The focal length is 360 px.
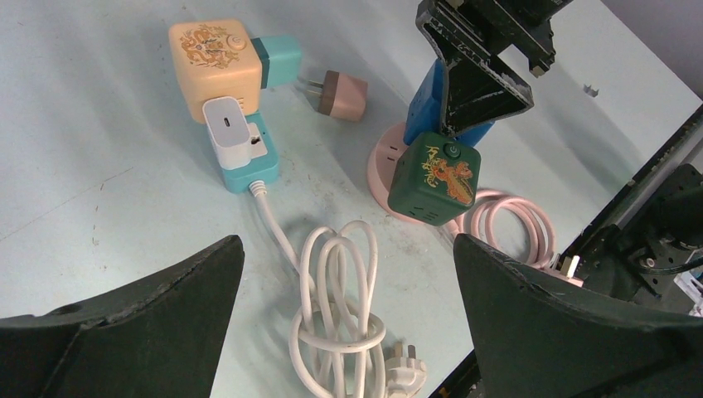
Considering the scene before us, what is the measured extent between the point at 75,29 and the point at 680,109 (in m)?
0.775

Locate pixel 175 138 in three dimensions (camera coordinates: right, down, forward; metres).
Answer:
(-0.165, -0.056, 0.328)

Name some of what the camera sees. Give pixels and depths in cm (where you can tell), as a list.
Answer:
- pink cable (506, 220)
- peach cube (214, 54): 26.2 cm
- teal strip (249, 170): 30.2 cm
- white plug (406, 377): 27.2 cm
- white cable (339, 282)
- teal block (278, 58): 30.4 cm

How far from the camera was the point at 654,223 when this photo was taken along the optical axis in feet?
1.354

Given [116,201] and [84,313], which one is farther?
[116,201]

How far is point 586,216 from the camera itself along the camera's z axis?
410mm

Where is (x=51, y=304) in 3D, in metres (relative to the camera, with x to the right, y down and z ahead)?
(-0.224, 0.078, 0.262)

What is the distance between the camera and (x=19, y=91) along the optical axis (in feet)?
1.016

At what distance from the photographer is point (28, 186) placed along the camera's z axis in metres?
0.285

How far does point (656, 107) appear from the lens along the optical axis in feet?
1.676

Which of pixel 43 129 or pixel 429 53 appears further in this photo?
pixel 429 53

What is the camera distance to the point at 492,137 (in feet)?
1.371

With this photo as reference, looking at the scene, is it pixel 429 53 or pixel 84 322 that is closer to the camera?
pixel 84 322

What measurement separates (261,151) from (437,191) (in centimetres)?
15.3

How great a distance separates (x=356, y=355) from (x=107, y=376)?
209mm

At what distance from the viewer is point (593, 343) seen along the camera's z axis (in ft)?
0.210

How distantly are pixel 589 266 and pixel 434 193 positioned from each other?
23.8 cm

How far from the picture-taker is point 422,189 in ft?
0.886
